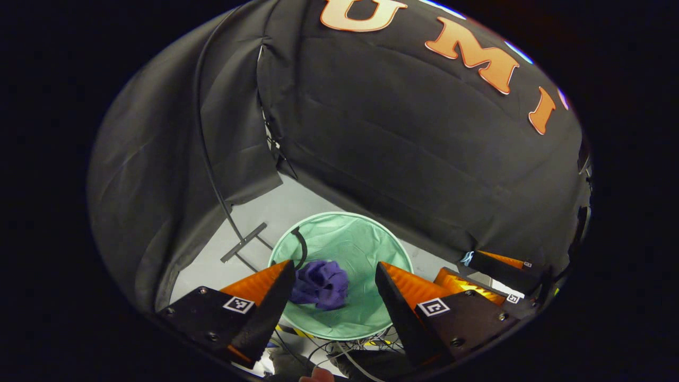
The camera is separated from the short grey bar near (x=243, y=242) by 58cm.
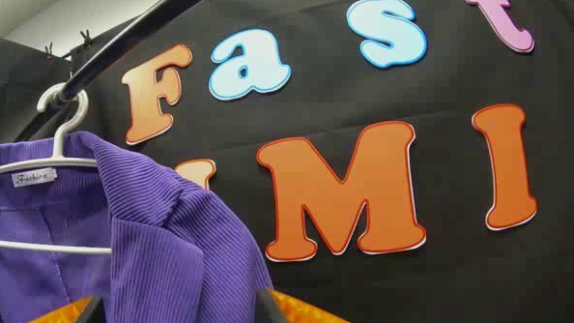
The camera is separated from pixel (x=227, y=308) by 23cm.
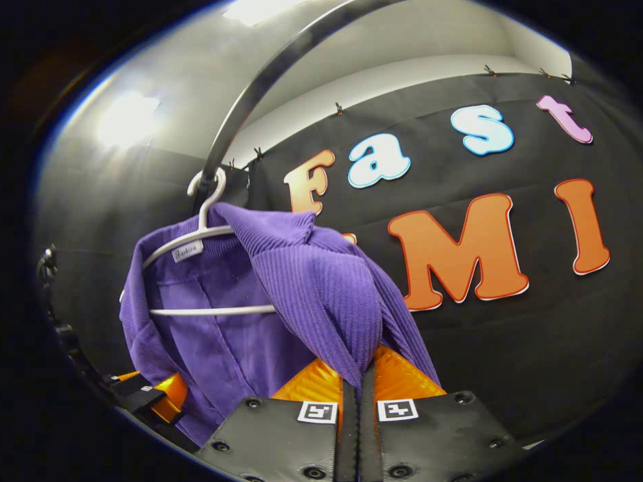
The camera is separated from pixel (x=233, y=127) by 16cm.
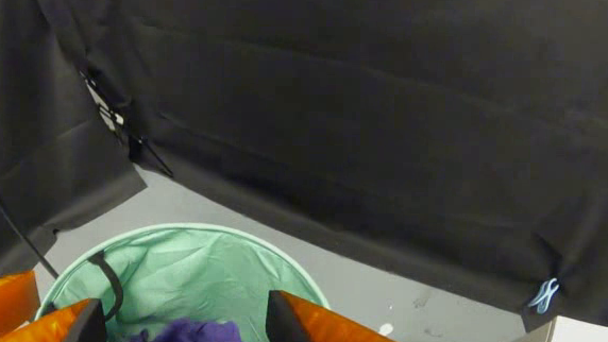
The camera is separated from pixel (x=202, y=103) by 75cm.
